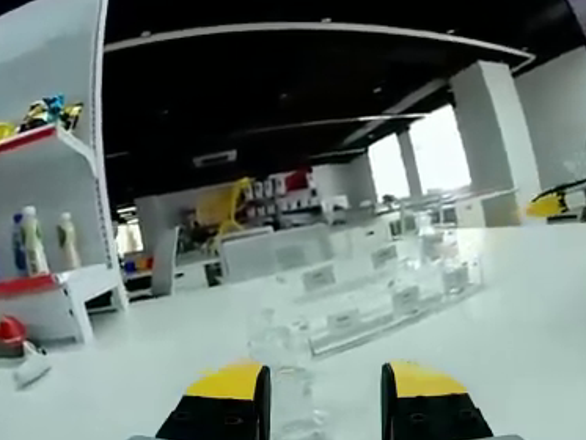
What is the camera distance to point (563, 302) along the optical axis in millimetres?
334

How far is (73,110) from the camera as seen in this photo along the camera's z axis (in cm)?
90.2

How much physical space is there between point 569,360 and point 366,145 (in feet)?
19.629

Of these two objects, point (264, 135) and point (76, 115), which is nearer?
point (76, 115)

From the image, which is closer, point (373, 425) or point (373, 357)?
point (373, 425)

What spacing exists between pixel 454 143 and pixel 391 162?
1.206 meters

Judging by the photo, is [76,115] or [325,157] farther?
[325,157]

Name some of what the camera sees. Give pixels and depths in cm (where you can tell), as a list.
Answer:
- small clear glass reagent bottle (305, 429)
- clear reagent rack (360, 288)
- white table (564, 340): 25.2 cm

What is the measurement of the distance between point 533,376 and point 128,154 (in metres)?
5.852

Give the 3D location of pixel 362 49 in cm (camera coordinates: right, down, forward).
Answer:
(79.0, -201.6, 351.1)

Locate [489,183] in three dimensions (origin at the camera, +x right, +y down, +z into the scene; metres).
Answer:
(2.772, -0.503, 4.108)

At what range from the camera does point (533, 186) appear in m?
3.750

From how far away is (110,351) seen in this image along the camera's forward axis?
567 mm

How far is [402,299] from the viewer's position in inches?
18.62

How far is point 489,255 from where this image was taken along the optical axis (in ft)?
2.390

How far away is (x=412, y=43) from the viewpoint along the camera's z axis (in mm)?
3438

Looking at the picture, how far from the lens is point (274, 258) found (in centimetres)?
133.7

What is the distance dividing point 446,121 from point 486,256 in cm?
498.3
